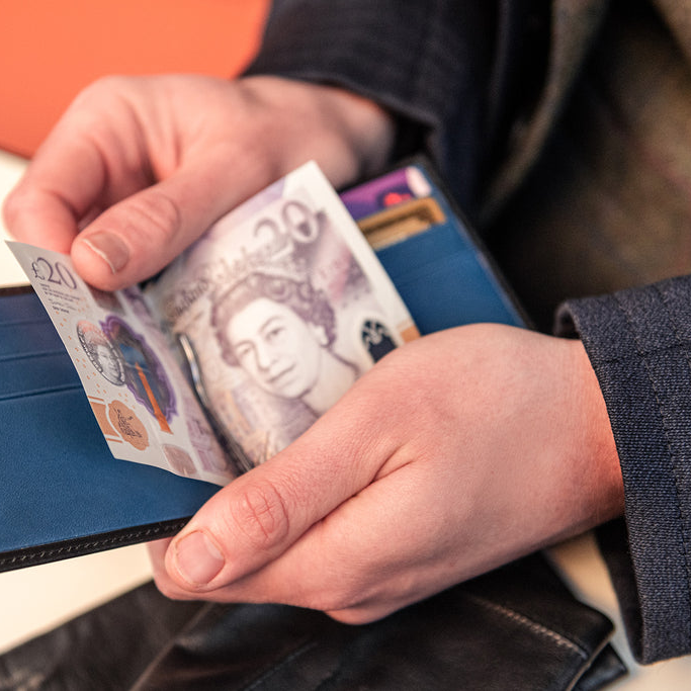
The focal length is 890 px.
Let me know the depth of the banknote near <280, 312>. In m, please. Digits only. 0.27
